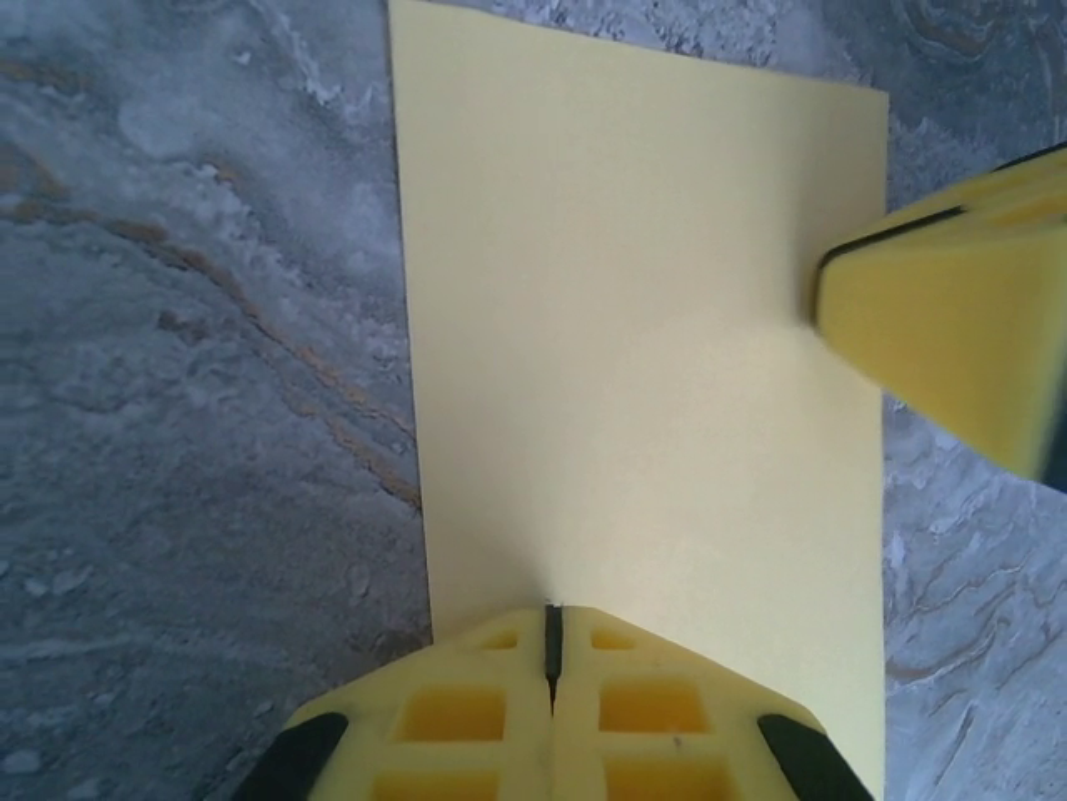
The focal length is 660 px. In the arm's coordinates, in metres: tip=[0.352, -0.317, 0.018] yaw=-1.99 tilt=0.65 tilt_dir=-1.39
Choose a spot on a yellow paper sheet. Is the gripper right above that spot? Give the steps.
Yellow paper sheet: pixel (651, 449)
Spot straight below the gripper: (540, 640)
Offset right in the picture: about 0.020 m
Offset up in the picture: about 0.027 m
Picture right, in the arm's axes = (cos(yaw), sin(yaw)) = (cos(-1.99), sin(-1.99)) = (-0.407, -0.913)
Picture up, in the arm's axes = (-sin(yaw), cos(yaw)) = (0.913, -0.407)
Move = offset right * picture right + offset up * picture up = 0.020 * (-0.407, -0.913) + 0.027 * (0.913, -0.407) = (0.017, -0.029) m
New position = tip + move = (0.352, -0.317) + (0.017, -0.029) = (0.369, -0.346) m
Length of the move = sqrt(0.017^2 + (-0.029)^2) = 0.034 m
Lined up (within 0.02 m)? 0.034 >= 0.02, so no
